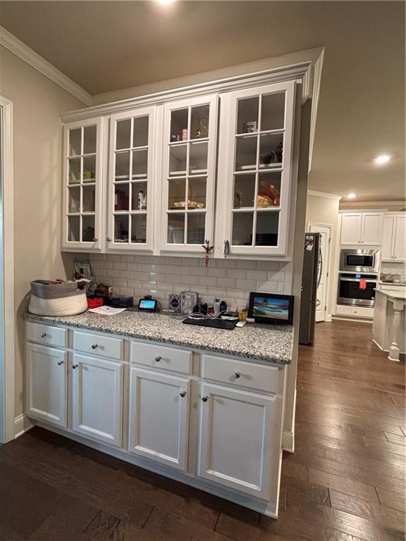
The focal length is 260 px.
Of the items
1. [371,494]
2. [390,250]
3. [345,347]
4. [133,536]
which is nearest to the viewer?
[133,536]

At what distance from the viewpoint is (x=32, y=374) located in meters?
1.99

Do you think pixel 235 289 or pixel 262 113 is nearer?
pixel 262 113

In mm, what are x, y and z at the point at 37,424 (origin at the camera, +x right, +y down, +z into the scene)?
(-1329, 1238, 2094)

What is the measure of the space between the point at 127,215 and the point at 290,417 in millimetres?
1967

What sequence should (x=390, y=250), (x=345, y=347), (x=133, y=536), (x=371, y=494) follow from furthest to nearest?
(x=390, y=250) → (x=345, y=347) → (x=371, y=494) → (x=133, y=536)

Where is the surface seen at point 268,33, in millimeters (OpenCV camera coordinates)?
(410, -1476, 1620)

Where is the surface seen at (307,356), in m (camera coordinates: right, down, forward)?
(1.51, 1.25, 3.76)

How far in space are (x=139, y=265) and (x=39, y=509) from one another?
167 cm

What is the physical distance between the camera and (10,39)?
5.73ft

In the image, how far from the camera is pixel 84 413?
5.95ft

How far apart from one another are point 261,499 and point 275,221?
61.8 inches

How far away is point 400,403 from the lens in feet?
8.57

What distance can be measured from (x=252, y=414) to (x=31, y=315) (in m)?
1.71

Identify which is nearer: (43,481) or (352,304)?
(43,481)

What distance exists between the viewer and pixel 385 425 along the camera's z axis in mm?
2273

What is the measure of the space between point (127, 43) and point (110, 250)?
143cm

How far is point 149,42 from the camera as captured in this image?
1731 millimetres

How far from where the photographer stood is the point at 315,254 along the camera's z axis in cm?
396

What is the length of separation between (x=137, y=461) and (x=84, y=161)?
7.55 feet

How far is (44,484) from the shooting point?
5.21 feet

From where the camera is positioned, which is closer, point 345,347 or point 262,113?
point 262,113

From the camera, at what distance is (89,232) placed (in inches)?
86.5
